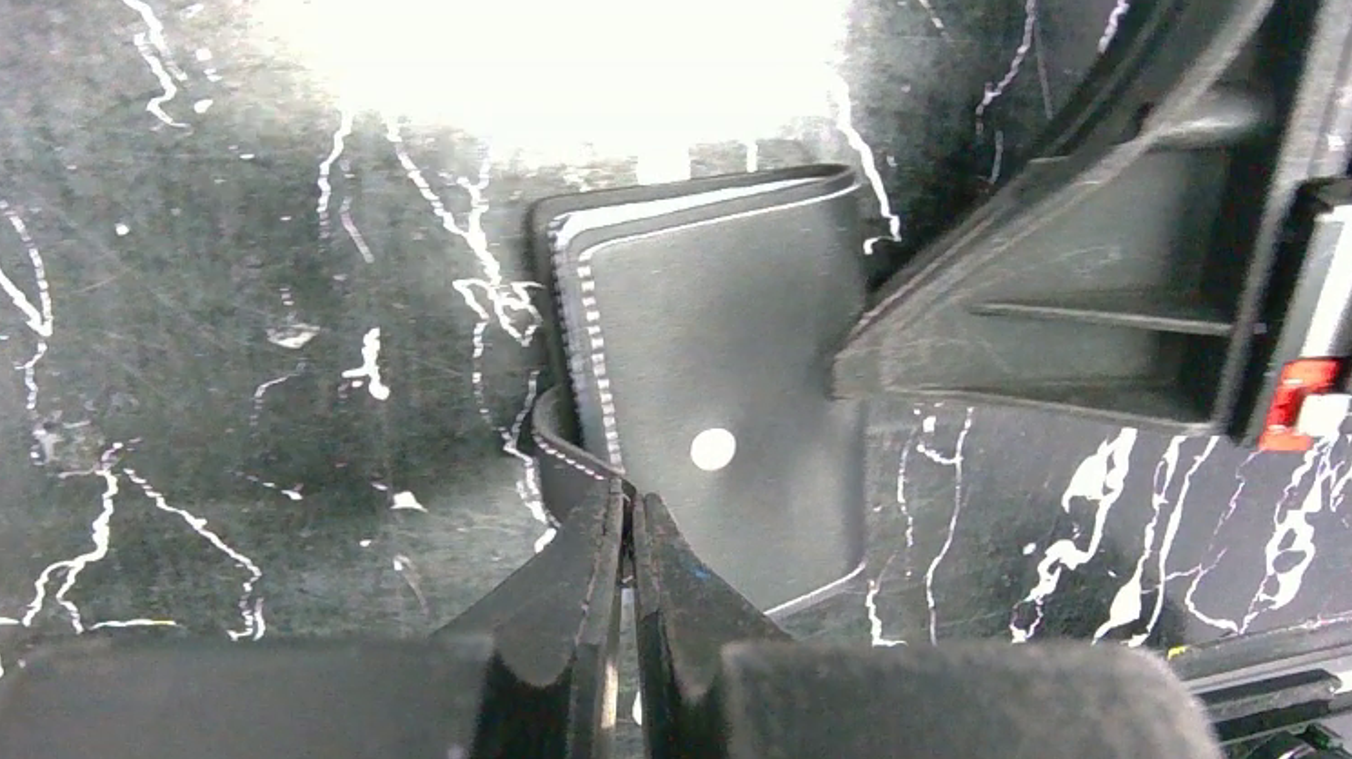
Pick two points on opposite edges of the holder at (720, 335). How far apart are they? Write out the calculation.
Physical size ~ 6.7 cm
Edge pixels: (556, 420), (830, 385)
Size in the image = sqrt((830 - 556)**2 + (420 - 385)**2) = 276 px
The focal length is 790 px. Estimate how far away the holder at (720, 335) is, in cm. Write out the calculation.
Depth = focal length * physical size / size in the image = 790 * 6.7 / 276 = 19.2 cm
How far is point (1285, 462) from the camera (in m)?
0.28
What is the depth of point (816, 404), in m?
0.19
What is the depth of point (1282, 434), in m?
0.15
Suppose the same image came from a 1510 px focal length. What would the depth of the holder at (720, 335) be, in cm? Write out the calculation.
Depth = focal length * physical size / size in the image = 1510 * 6.7 / 276 = 36.7 cm
